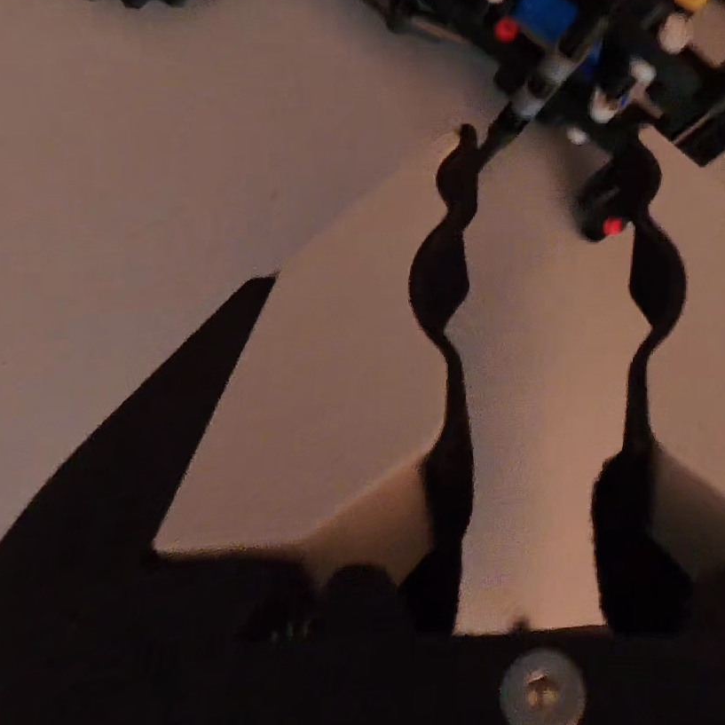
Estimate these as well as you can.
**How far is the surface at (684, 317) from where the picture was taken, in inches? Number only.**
3.2

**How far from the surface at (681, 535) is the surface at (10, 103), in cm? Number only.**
21.3

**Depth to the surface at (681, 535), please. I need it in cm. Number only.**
7.2

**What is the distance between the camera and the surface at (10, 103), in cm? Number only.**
21.7

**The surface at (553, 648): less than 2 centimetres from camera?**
no

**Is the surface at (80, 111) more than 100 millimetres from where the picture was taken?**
yes

